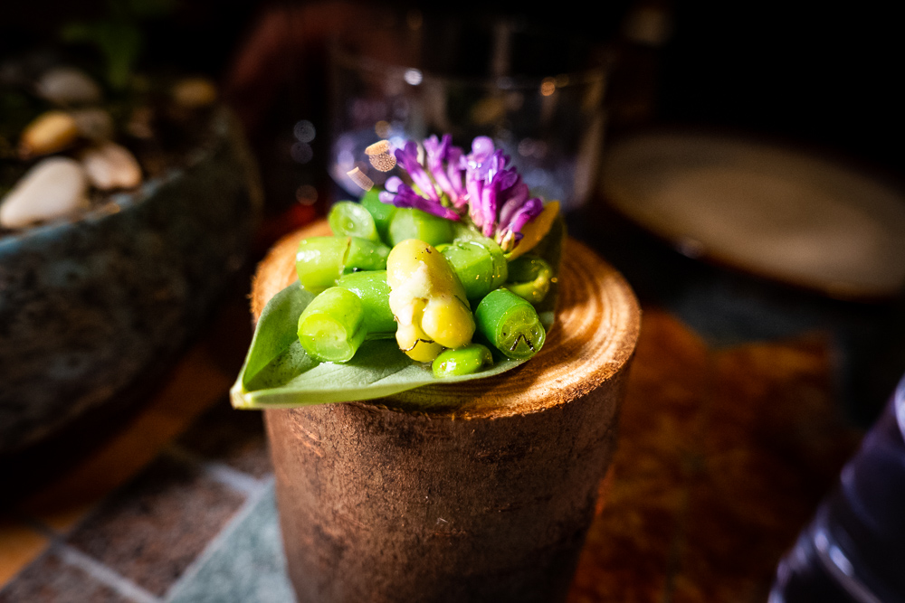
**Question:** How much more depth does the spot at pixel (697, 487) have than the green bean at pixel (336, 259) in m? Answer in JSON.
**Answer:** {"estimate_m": 0.080}

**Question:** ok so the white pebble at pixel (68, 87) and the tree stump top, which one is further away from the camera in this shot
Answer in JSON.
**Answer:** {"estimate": "white pebble"}

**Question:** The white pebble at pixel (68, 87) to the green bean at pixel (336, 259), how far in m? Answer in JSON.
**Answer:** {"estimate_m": 0.124}

